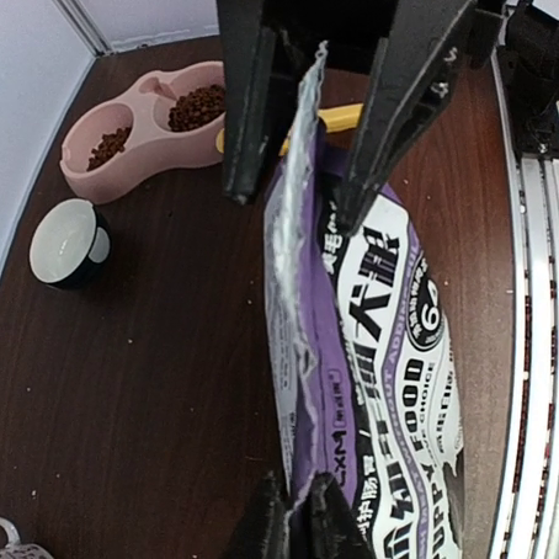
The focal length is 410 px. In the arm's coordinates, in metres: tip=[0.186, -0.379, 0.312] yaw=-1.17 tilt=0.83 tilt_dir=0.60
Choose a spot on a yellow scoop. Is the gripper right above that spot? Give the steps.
Yellow scoop: at (341, 118)
Spot straight below the gripper: (298, 491)
Offset right in the image ≈ -0.003 m
Offset up in the image ≈ 0.355 m
Image right, in the arm's axes = (cos(yaw), sin(yaw)) = (cos(-1.17), sin(-1.17)) = (0.390, -0.921)
Image up, in the arm's axes = (-sin(yaw), cos(yaw)) = (0.921, 0.390)
Move = offset right × image right + offset up × image up = -0.003 × (0.390, -0.921) + 0.355 × (0.921, 0.390) = (0.326, 0.141) m
Goal = tip + move = (0.186, -0.379) + (0.326, 0.141) = (0.512, -0.238) m
Length of the move = √(0.326² + 0.141²) = 0.355 m
Lined up (within 0.02 m)? 0.355 ≥ 0.02, so no
